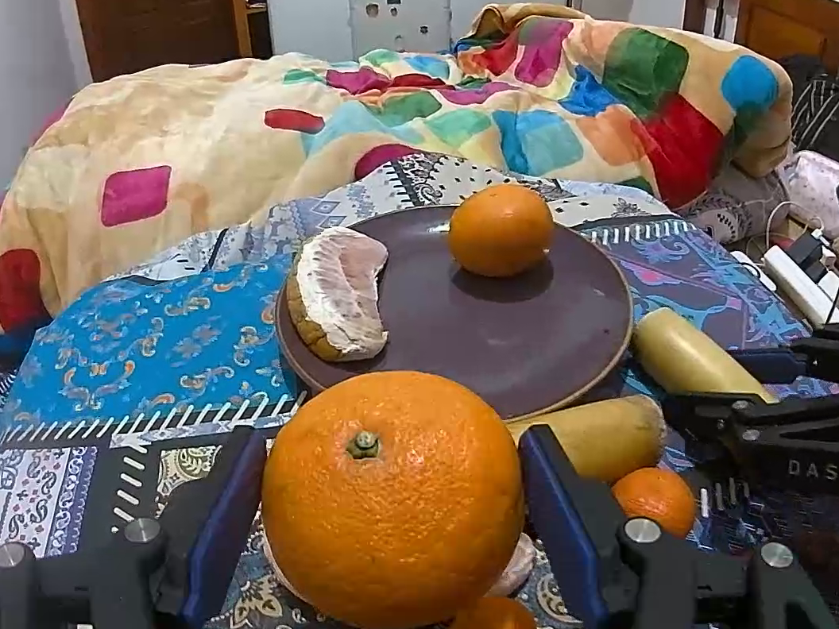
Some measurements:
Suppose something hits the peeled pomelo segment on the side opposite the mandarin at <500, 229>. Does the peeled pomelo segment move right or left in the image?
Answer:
right
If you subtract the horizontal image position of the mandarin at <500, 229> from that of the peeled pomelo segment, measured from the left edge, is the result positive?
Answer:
no
